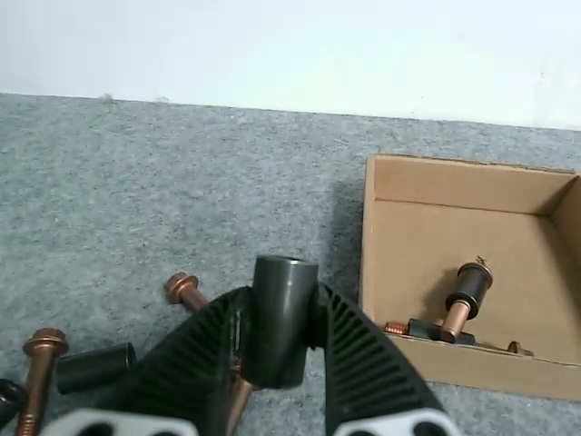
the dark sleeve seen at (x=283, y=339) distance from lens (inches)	5
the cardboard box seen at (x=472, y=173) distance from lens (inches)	12
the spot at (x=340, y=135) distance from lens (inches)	16
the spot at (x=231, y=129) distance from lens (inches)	16
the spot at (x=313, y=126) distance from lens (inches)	17
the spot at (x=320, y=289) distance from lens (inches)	5
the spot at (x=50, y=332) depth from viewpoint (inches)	8
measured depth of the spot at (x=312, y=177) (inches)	14
